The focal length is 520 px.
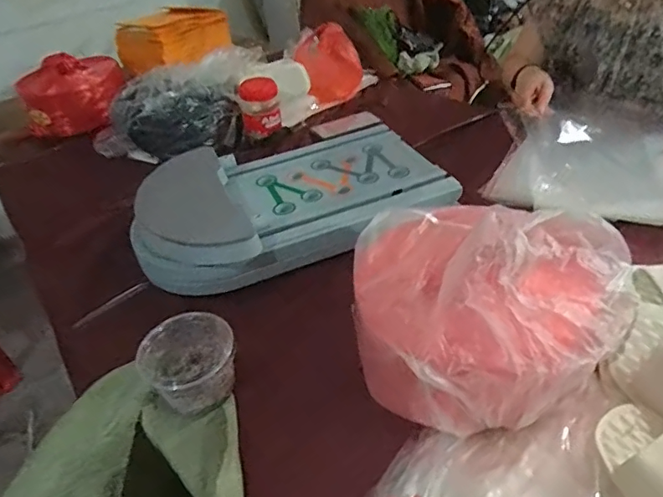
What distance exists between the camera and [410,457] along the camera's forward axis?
1.799ft

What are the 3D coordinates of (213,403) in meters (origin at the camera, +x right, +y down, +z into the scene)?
(-0.140, 0.185, 0.619)

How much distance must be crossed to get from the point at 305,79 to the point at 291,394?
836mm

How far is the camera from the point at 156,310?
0.778 meters

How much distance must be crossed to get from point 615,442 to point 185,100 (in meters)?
0.941

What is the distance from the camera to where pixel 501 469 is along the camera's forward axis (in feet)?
1.687

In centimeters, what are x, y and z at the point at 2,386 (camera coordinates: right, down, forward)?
(-87.1, 36.4, 137.5)

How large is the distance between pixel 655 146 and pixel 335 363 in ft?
2.325

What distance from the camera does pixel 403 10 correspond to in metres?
2.207

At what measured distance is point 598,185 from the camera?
2.975 ft

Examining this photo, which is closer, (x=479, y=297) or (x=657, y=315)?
(x=479, y=297)

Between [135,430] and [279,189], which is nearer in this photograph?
[135,430]

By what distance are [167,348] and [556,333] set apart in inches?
17.17

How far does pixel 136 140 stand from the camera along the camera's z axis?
1.123 meters

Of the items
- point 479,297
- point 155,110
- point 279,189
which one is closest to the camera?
point 479,297

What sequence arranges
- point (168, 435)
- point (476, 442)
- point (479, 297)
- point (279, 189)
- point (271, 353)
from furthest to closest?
point (279, 189), point (271, 353), point (168, 435), point (476, 442), point (479, 297)

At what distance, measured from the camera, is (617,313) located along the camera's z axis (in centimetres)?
52.1

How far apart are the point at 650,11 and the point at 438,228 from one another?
66.8 cm

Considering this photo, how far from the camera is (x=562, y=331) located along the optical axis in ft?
1.584

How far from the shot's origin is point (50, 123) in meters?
1.221

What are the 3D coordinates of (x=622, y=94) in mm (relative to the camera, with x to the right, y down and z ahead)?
(571, -303, 1021)

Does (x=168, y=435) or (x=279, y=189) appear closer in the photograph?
(x=168, y=435)

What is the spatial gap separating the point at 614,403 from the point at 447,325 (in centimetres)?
21.8
